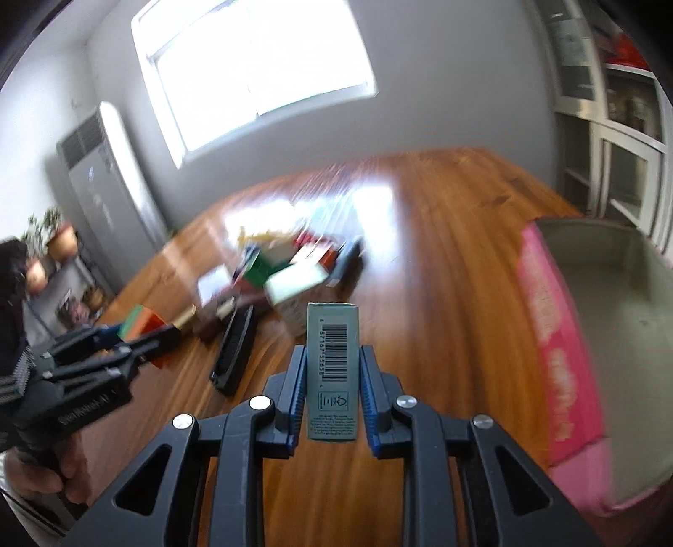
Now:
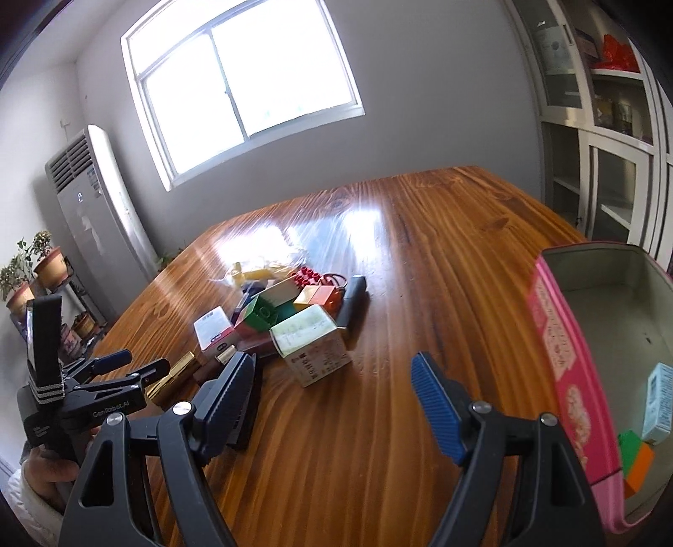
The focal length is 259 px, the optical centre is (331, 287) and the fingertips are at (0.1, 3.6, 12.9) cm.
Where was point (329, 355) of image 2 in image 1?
[319, 306]
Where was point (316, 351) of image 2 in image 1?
[306, 300]
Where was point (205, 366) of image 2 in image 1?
[203, 321]
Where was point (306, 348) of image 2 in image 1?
[295, 297]
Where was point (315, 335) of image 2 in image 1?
[305, 286]
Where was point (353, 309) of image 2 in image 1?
[347, 267]
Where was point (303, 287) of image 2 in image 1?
[301, 247]
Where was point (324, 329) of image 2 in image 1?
[314, 281]
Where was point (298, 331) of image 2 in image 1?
[289, 283]
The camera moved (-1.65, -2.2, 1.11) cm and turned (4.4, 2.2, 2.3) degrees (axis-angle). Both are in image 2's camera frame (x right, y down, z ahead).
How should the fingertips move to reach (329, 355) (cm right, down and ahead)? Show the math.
Match in image 1: (319, 306)
Lens distortion: too large to triangulate
Estimated depth ~ 21.0 cm
Right of the camera = (x - centre x) * depth / focal length = (329 - 331) * 21.0 / 259 = -0.2 cm
Down from the camera = (y - centre y) * depth / focal length = (355 - 287) * 21.0 / 259 = 5.5 cm
Offset = (right, down, depth) - fingertips = (-0.2, 5.5, 21.0) - (0.1, 3.6, 12.9) = (-0.3, 1.9, 8.1) cm
Between the fingers? no
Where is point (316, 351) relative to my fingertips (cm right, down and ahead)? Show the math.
Match in image 1: (306, 300)
Lens distortion: small
With the camera's turn undone = (306, 300) rotated by (-4.4, -2.2, -2.3) degrees = (297, 321)
Shift in y = 321 - 351 = -30 px
Pixels from centre = 321 - 287 = 34 px
Depth = (focal length * move down - pixels from centre * move ahead) / shift = (259 * (-2.2) - 34 * 1.11) / (-30) = (-569.8 - 37.74) / (-30) = -607.54 / (-30) = 20.3 cm
Right of the camera = (x - centre x) * depth / focal length = (316 - 331) * 20.3 / 259 = -1.2 cm
Down from the camera = (y - centre y) * depth / focal length = (351 - 287) * 20.3 / 259 = 5.0 cm
Offset = (right, down, depth) - fingertips = (-1.2, 5.0, 20.3) - (0.1, 3.6, 12.9) = (-1.3, 1.4, 7.4) cm
Between the fingers? no
